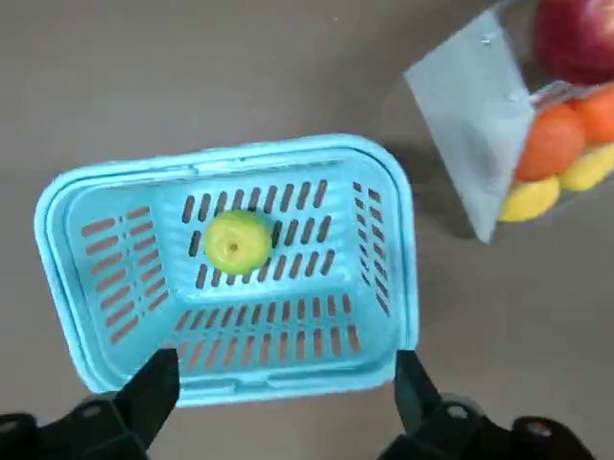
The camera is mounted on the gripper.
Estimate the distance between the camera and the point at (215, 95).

Around 0.457m.

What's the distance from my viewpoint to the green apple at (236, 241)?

Around 0.434m.

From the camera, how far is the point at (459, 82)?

Around 0.328m.

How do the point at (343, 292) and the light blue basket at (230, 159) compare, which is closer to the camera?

The light blue basket at (230, 159).

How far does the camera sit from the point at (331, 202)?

Around 0.487m.

